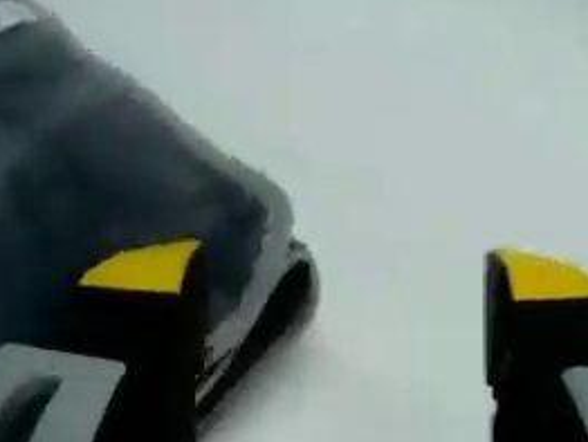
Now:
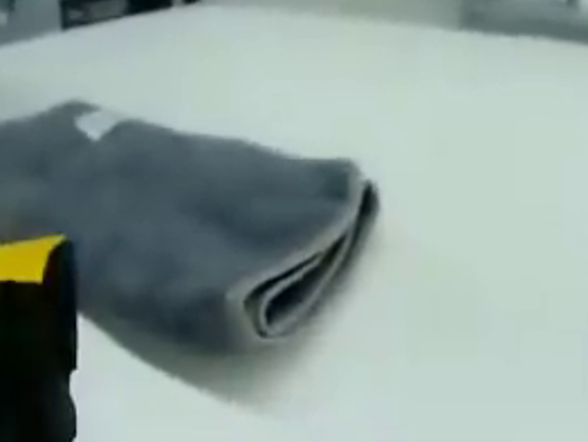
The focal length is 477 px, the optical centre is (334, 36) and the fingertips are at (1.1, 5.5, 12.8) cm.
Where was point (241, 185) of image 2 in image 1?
[102, 169]
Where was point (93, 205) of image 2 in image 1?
out of view
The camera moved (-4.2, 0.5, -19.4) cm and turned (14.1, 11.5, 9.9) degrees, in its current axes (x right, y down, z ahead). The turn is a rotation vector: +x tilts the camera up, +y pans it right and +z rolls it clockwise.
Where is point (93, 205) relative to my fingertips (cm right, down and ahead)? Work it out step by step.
In image 1: out of view, so can't triangulate
Estimated depth ≈ 27.5 cm
Right of the camera ≈ -16.2 cm
Down from the camera ≈ 11.3 cm
Offset = (right, down, depth) - fingertips = (-16.2, 11.3, 27.5) - (1.1, 5.5, 12.8) = (-17.3, 5.8, 14.7) cm
Would closing now pinch that exact spot? no
